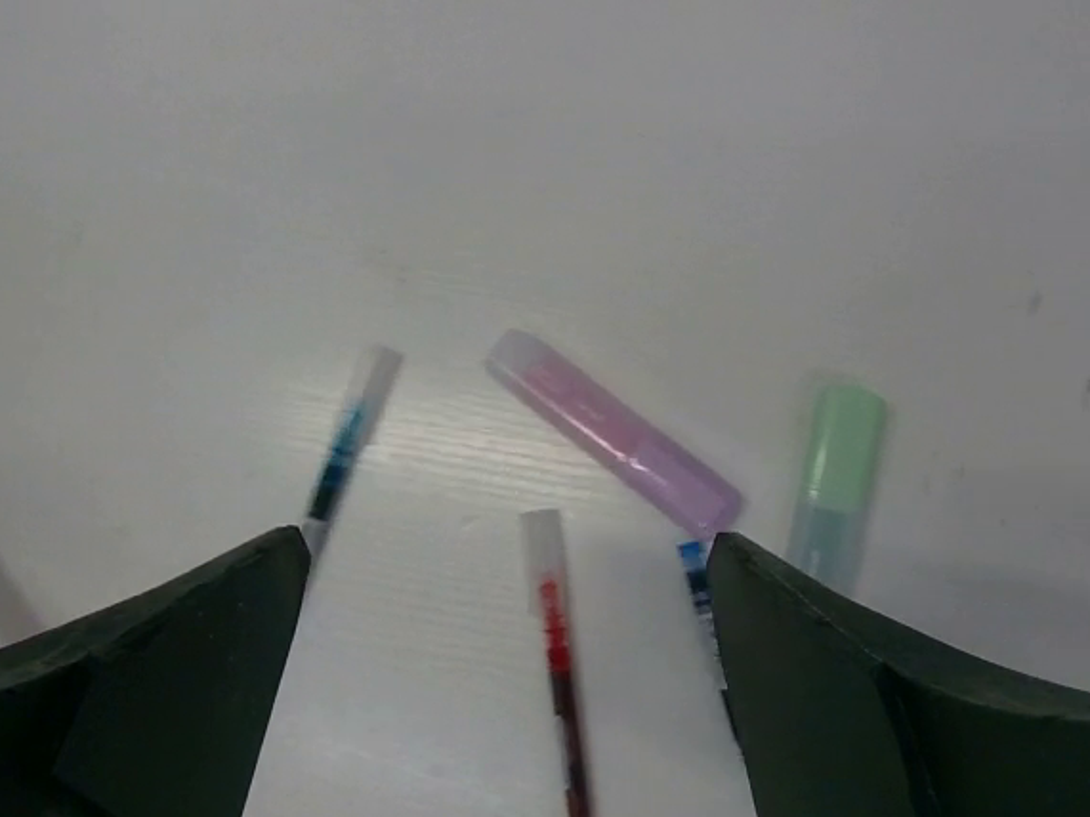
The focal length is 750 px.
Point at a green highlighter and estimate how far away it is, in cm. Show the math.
Location: (848, 418)
Endpoints: (803, 480), (868, 492)
Apparent size = √((868 − 803)² + (492 − 480)²) = 66 px
True size ≈ 2.4 cm
Distance from the camera = focal length × true size / apparent size = 750 × 2.4 / 66 = 27.3 cm
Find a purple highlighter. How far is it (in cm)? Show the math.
Location: (657, 468)
Endpoints: (497, 345), (730, 524)
Apparent size = √((730 − 497)² + (524 − 345)²) = 294 px
True size ≈ 12.2 cm
Distance from the camera = focal length × true size / apparent size = 750 × 12.2 / 294 = 31.1 cm
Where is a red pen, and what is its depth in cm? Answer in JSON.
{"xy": [543, 525], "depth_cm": 31.3}
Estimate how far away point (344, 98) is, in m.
0.35
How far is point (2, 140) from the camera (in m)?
0.39
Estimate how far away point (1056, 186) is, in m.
0.28
